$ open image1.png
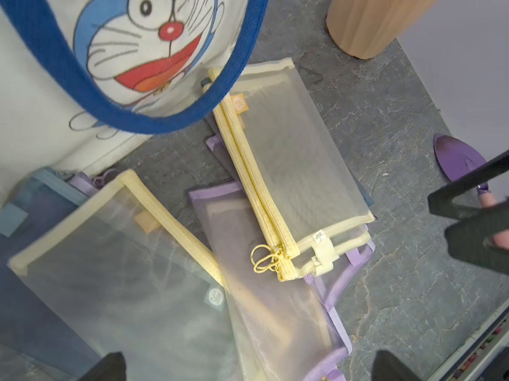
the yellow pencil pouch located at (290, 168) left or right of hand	right
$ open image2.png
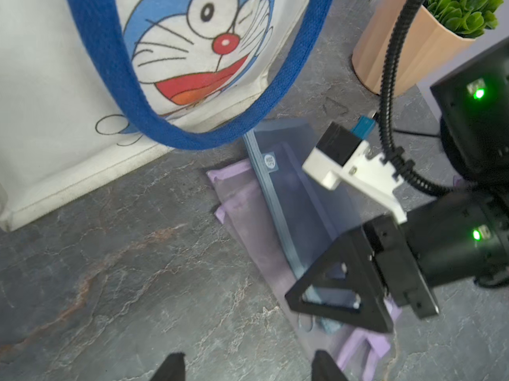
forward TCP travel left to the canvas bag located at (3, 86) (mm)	73
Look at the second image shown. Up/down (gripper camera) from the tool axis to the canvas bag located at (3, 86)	up
